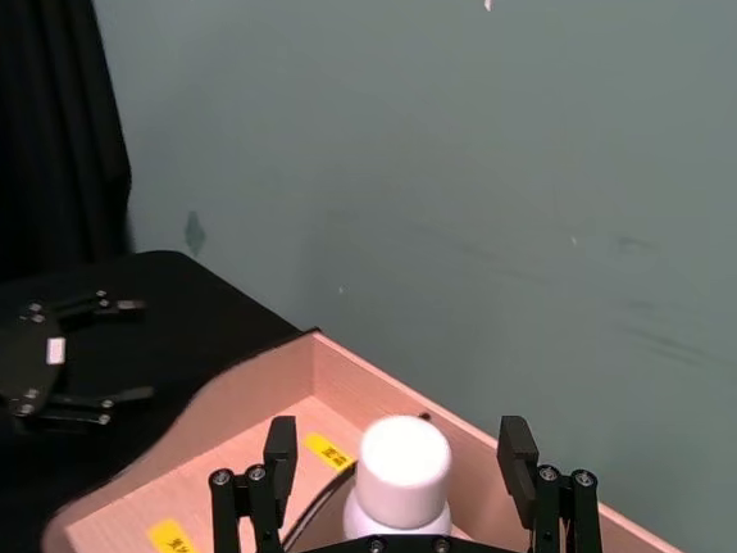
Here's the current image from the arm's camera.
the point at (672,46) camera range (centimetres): 27.9
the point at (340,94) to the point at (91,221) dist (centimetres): 63.1
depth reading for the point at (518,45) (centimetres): 34.2
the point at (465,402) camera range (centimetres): 46.8
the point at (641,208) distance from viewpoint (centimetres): 31.4
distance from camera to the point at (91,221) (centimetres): 89.7
